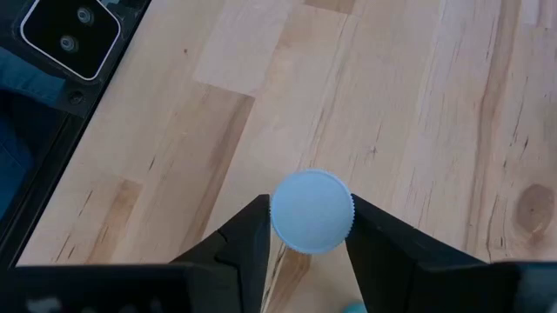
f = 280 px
| point (128, 19) or point (522, 260) in front | point (522, 260) |
| measured depth of point (121, 49) (cm) | 18 |
| spatial distance point (459, 30) to point (121, 49) (cm) | 21 |
| point (199, 123) depth (cm) | 17 |
| distance from camera to point (453, 17) (cm) | 17 |
| real distance point (453, 17) to point (128, 19) (cm) | 20 |
| dist point (199, 123) to point (522, 260) (cm) | 18 |
| estimated depth of point (459, 30) (cm) | 16 |
